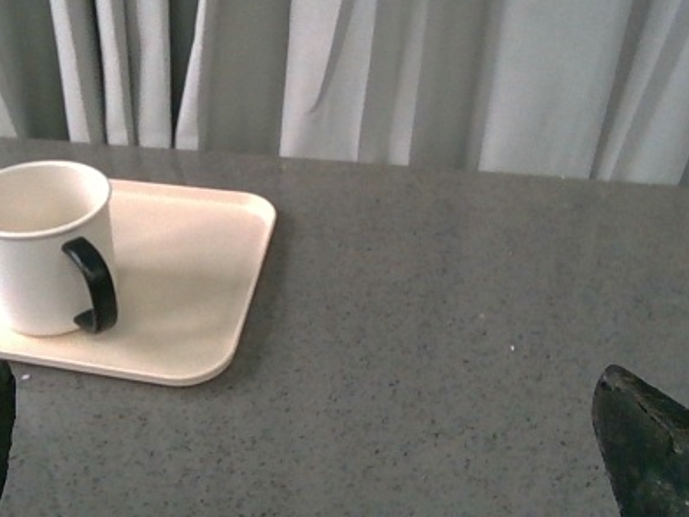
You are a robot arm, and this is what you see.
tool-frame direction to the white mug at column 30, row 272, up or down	down
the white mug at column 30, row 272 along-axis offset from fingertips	281 millimetres
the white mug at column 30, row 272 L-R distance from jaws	143 millimetres left
